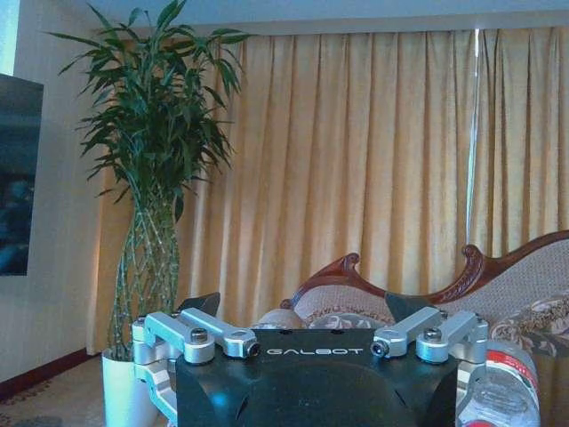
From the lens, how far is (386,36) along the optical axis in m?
2.308

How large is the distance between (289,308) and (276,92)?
57.77 inches

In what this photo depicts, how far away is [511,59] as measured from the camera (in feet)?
7.212

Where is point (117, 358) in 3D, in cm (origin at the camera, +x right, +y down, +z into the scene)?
(-83.4, 69.3, 171.5)

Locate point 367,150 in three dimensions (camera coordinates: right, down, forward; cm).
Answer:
(52.7, -43.6, 227.5)

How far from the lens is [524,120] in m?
2.165

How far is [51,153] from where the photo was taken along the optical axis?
207.8 centimetres

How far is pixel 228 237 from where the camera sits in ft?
7.767

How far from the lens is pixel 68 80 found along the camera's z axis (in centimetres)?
215.8

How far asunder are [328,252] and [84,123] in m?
1.773

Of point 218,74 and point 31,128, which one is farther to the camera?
point 218,74

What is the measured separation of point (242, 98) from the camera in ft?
7.952

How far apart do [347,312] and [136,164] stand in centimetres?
121.3

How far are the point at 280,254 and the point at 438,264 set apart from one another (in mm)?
997

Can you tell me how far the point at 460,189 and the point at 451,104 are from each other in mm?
551

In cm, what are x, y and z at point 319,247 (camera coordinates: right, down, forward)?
(21.6, 19.6, 229.5)

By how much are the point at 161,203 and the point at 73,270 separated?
1.043 meters

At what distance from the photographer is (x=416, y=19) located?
212.3 centimetres

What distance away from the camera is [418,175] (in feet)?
7.275
